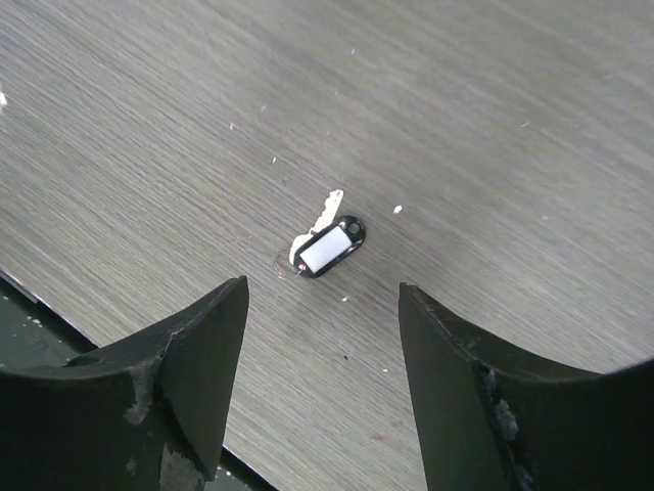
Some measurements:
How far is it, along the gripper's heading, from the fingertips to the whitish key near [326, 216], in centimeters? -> 8.5 centimeters
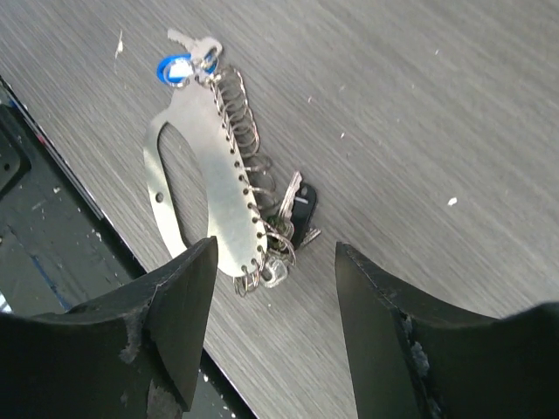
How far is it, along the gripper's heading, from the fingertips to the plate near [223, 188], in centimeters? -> 7.7 centimeters
